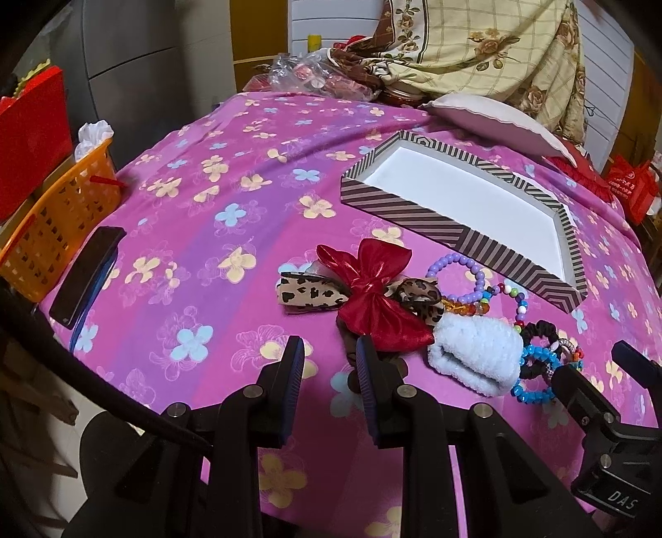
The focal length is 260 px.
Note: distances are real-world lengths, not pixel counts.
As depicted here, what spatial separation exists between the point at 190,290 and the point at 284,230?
11.7 centimetres

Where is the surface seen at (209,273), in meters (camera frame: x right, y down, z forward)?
(-0.121, -0.004, 0.233)

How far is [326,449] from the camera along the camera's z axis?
0.477 ft

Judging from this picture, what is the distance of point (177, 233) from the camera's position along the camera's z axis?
0.27 meters

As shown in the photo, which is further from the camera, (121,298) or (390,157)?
(390,157)

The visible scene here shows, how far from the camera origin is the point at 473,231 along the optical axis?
22.6 centimetres

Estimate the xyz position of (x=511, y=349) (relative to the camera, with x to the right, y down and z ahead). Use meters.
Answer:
(0.136, 0.054, 0.152)

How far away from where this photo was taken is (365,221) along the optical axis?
0.28m

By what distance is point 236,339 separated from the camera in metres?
0.19

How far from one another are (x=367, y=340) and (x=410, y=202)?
18.4 cm

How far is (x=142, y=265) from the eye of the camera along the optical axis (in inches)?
9.33

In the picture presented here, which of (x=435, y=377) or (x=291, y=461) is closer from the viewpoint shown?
(x=291, y=461)

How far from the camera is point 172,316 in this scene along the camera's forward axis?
20.1cm

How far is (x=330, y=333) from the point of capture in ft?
0.66

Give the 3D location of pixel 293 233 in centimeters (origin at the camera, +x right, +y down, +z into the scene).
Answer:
(-4.1, -4.8, 26.8)

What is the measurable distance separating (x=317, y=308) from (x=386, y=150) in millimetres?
299

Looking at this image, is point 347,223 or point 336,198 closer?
point 347,223

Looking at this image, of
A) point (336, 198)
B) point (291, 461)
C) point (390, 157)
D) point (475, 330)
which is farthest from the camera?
point (390, 157)

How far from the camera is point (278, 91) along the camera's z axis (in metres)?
0.68

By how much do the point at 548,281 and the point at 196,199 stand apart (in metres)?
0.44

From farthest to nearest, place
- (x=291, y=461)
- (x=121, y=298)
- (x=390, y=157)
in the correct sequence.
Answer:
(x=390, y=157), (x=121, y=298), (x=291, y=461)

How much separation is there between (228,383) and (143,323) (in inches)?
4.40

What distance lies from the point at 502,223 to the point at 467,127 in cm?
36.5
